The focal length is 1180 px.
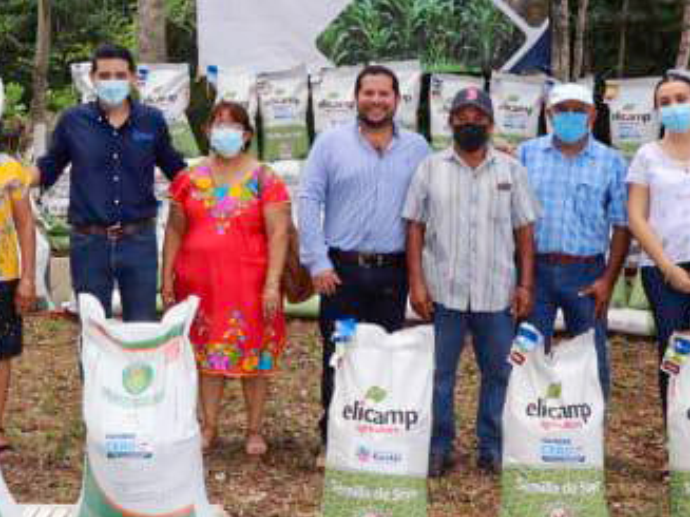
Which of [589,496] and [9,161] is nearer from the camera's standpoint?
[589,496]

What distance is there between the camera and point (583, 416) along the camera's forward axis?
11.9 feet

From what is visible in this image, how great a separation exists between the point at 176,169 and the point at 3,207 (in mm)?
713

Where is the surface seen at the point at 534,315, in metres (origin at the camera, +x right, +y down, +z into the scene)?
(0.71, 0.21, 4.47)

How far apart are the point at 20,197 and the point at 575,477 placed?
7.30 feet

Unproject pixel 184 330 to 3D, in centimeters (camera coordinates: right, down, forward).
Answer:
(-50, 22, 367)

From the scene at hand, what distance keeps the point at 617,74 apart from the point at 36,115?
8290mm

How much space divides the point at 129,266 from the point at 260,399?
0.74m

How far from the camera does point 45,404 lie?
5748 mm

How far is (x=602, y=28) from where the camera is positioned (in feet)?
56.4

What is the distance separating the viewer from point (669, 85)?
4.28 m

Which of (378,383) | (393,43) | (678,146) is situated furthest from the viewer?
(393,43)

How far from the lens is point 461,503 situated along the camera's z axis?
4.26 m

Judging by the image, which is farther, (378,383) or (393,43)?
(393,43)

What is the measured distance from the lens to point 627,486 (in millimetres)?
4601

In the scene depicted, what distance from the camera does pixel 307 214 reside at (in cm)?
442

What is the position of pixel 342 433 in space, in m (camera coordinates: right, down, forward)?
(-0.01, 0.53, 3.64)

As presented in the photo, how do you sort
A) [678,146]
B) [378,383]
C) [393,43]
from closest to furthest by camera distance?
1. [378,383]
2. [678,146]
3. [393,43]

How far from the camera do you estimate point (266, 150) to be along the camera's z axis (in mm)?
7353

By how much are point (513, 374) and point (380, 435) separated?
0.44 metres

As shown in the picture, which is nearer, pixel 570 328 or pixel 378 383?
pixel 378 383

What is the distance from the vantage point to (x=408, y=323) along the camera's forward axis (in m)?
7.00

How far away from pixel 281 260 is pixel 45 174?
978mm
